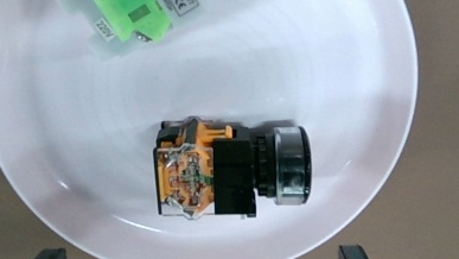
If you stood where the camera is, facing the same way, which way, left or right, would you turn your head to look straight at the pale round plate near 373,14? right
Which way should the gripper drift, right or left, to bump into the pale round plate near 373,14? right
